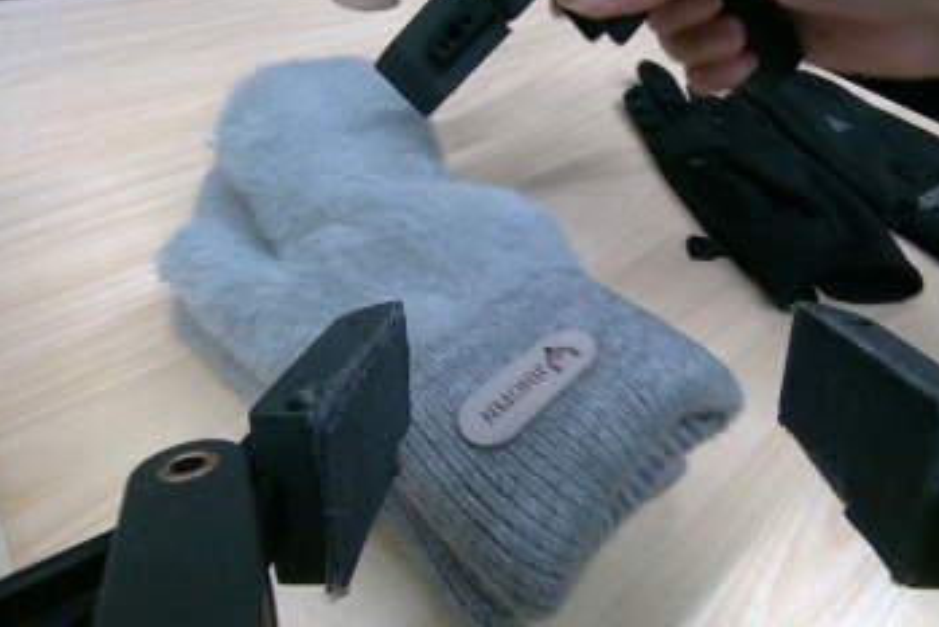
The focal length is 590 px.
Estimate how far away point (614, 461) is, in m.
0.125
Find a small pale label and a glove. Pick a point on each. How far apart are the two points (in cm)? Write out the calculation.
Small pale label: at (515, 394), depth ≈ 13.3 cm
Glove: at (773, 208), depth ≈ 29.8 cm
Offset in the image plane ≈ 14.1 cm
Depth offset = 29.8 - 13.3 = 16.5 cm
Distance = √(offset in the image plane² + depth offset²) = √(14.1² + 16.5²) = 21.7 cm
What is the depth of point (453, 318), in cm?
15.4
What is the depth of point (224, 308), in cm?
17.9
